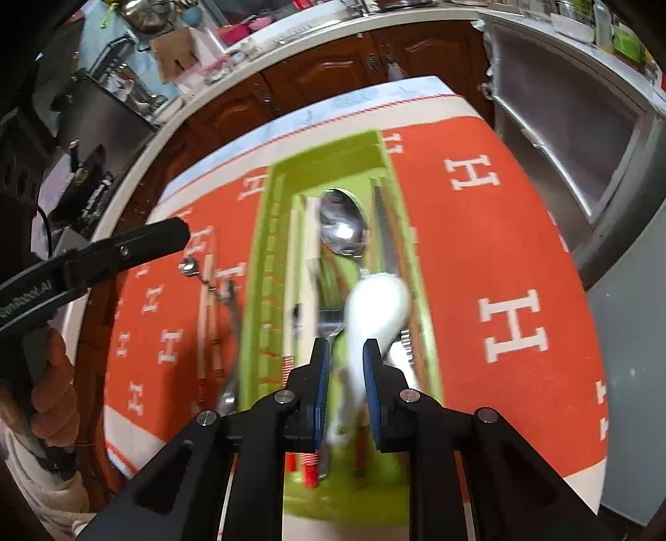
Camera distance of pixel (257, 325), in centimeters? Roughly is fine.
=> 17cm
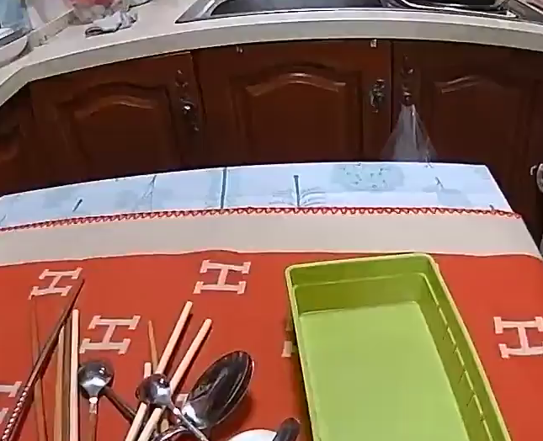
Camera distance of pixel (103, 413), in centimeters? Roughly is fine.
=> 35cm
